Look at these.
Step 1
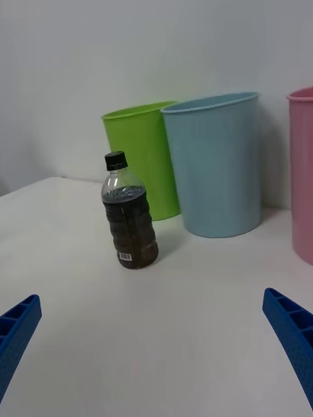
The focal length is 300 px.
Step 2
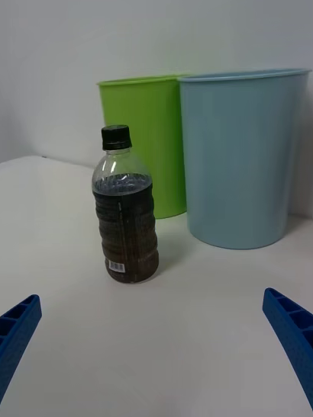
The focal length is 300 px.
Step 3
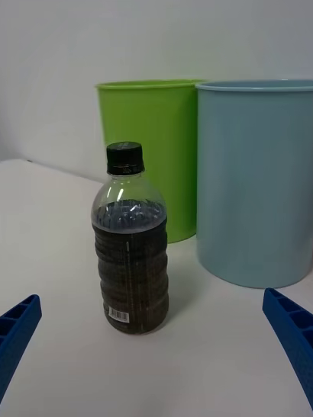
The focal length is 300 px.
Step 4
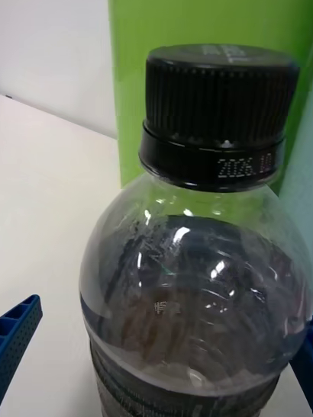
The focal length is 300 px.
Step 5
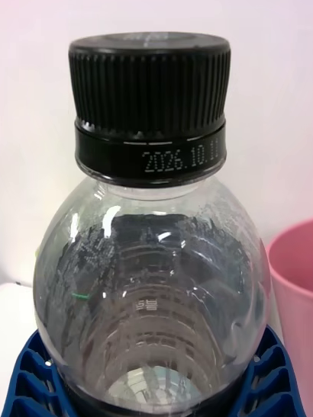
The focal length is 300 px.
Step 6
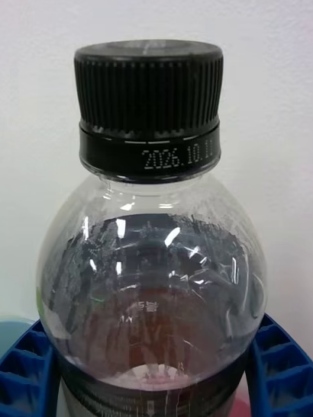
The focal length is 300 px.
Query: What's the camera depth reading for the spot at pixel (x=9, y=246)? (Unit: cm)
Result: 31.0
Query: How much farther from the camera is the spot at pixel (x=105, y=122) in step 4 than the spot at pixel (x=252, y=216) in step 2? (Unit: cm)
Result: 9.6
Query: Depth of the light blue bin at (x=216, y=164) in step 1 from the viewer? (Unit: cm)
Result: 46.7
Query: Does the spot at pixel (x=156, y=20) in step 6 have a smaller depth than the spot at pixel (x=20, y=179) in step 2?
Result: yep
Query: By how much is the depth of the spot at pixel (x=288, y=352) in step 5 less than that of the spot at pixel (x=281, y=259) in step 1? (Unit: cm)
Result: 17.2
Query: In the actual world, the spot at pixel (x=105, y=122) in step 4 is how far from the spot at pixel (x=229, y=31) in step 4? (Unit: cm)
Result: 34.9
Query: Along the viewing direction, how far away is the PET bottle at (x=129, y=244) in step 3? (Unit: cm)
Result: 24.8
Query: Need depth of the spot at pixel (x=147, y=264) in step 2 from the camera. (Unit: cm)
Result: 36.1
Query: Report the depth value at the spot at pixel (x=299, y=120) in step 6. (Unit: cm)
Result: 20.4
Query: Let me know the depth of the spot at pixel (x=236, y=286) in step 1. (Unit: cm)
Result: 40.2
